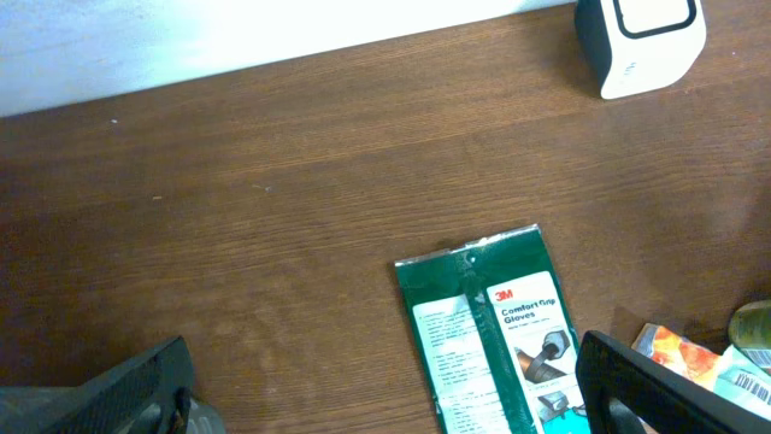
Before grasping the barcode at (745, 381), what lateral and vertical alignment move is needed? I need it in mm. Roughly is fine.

282 right, then 177 down

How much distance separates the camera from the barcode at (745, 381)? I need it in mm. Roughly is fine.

304

